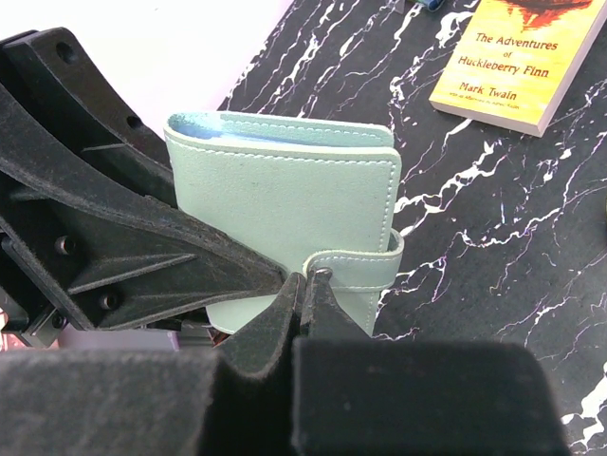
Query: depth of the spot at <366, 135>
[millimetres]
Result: 128 millimeters
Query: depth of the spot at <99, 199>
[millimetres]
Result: 136 millimeters
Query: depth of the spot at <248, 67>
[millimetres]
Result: 611 millimeters
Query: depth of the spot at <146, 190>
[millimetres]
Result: 162 millimeters
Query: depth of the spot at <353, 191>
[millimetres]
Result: 128 millimeters
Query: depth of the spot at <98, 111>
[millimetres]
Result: 154 millimeters
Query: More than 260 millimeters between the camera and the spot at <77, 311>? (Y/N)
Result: N
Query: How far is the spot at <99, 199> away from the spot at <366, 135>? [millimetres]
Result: 88 millimeters
